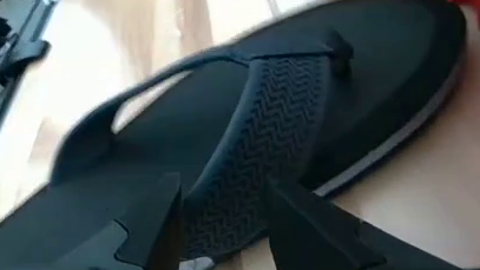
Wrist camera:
Input: How far should you strafe to line up with the thong strap at pixel column 280, row 110, in cm?
Output: Should be 2.0 cm right.
Input: Per the end effector's camera, does it need to go up or down to point at the thong strap at pixel column 280, row 110?
Output: It has to go up to point at the thong strap at pixel column 280, row 110.
Input: What depth does the camera see the thong strap at pixel column 280, row 110 at, in cm?
Output: Maybe 12.4 cm.
